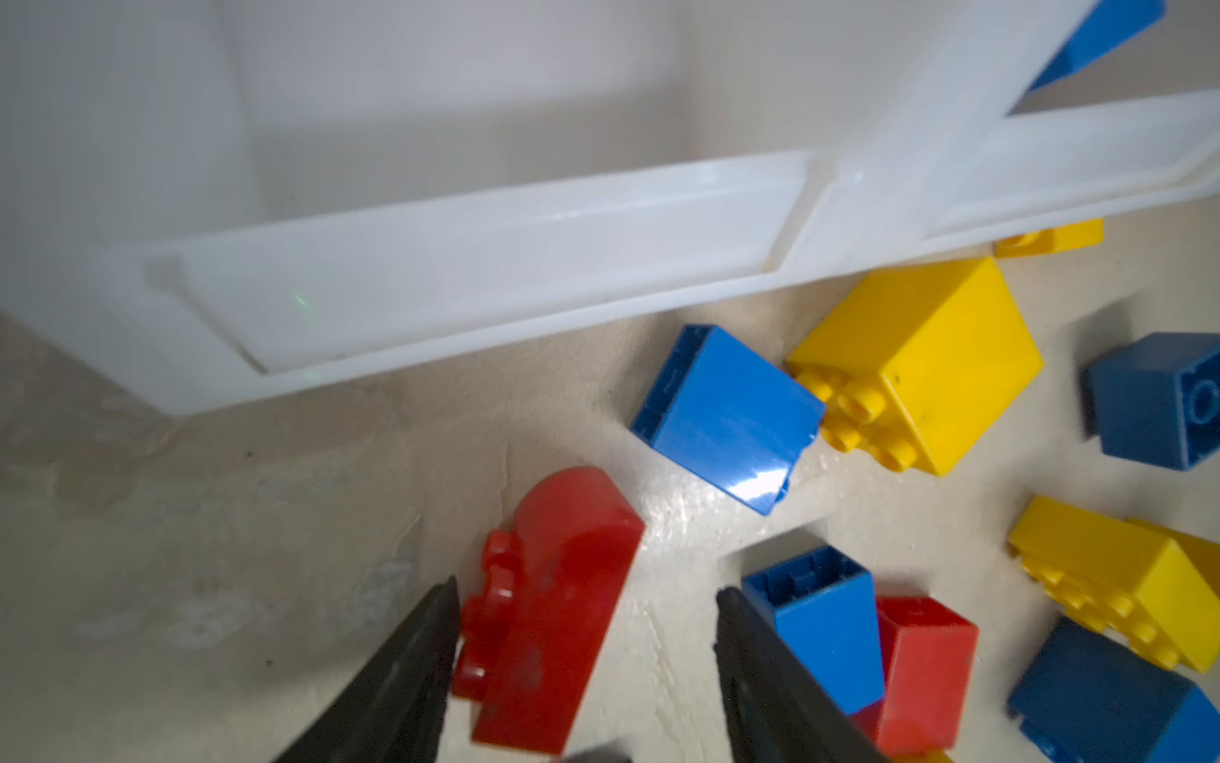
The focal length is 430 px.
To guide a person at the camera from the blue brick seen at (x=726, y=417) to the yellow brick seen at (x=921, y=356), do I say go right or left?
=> right
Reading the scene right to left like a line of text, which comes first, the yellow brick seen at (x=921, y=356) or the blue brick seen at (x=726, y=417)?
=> the yellow brick
